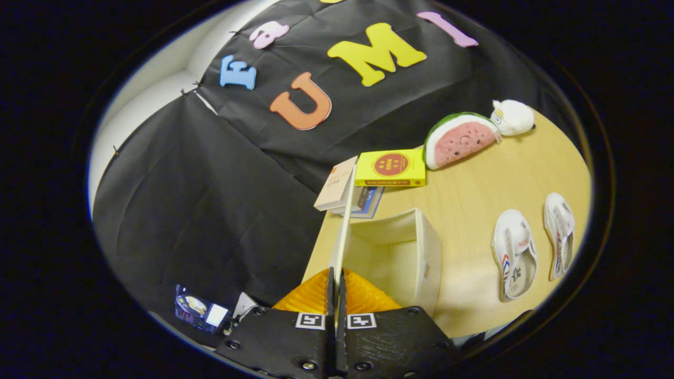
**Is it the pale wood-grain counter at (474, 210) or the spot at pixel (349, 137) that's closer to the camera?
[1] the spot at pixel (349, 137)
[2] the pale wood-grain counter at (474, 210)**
2

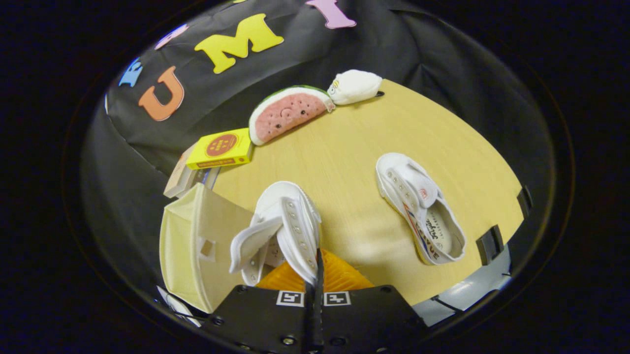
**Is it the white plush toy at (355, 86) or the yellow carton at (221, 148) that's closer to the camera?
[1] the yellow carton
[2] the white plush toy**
2

